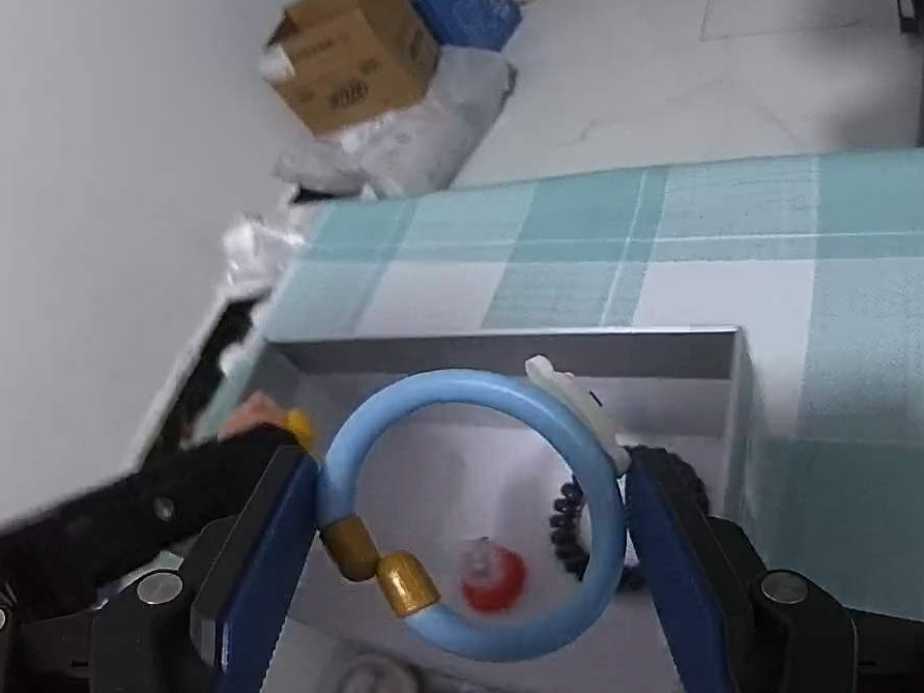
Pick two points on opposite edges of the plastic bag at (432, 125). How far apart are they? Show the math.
Real size ≈ 42.3 cm
Endpoints: (329, 193), (513, 73)
Size in pixels = √((513 − 329)² + (193 − 73)²) = 220 px
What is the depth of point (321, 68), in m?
1.061
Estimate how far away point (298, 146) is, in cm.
117.7
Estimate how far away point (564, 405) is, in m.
0.116
